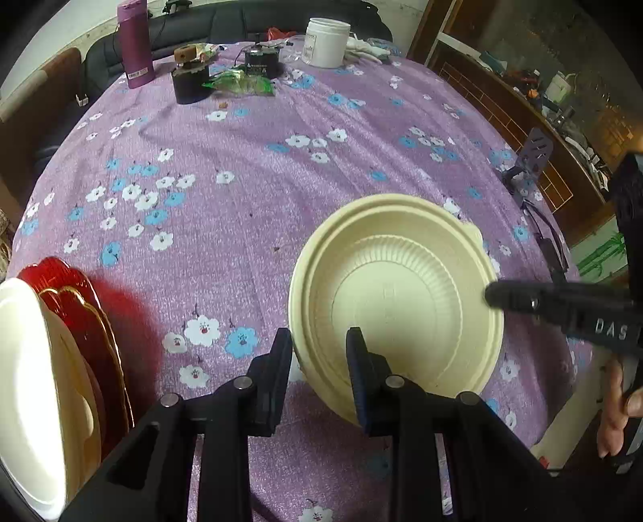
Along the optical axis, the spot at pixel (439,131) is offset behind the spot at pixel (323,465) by 197 millimetres.
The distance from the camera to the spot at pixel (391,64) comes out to 441 millimetres.
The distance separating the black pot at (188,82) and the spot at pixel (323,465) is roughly 453 millimetres.
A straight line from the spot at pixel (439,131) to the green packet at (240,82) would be 324 millimetres long.
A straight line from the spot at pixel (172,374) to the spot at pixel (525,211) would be 493 millimetres long.
